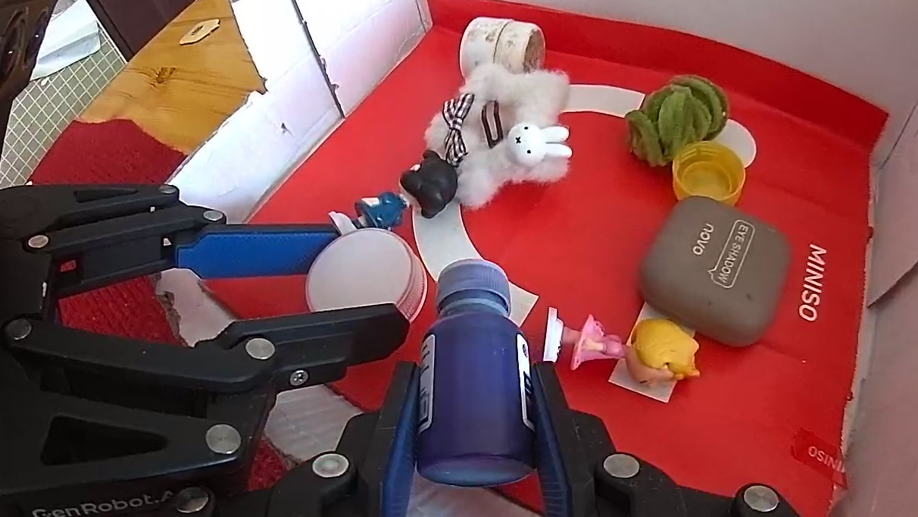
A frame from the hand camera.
1. Is it untrue that the yellow-haired doll is not left of the jar?
no
2. If the gripper were directly over the jar but should be over the yellow-haired doll, which way should it shift to correct the error, right or left?
right
